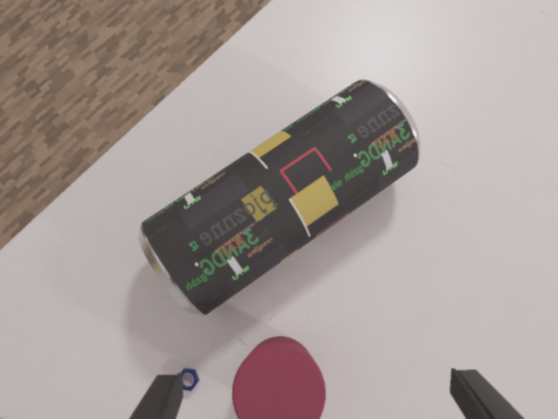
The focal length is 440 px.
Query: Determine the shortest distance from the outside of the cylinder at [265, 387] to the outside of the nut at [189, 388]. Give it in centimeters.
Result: 2.3
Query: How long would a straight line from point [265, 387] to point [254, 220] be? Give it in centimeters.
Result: 6.6
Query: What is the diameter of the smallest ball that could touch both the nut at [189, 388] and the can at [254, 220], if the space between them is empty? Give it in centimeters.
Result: 3.1
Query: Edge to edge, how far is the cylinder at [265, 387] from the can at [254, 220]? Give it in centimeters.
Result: 2.5
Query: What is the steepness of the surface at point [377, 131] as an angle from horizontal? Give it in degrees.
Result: 14
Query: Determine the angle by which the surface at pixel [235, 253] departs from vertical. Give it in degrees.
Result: 56
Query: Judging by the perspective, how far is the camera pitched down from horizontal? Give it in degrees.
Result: 76
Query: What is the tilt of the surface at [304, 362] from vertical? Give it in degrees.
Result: 89
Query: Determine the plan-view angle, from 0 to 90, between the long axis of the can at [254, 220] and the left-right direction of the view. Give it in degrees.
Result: 35
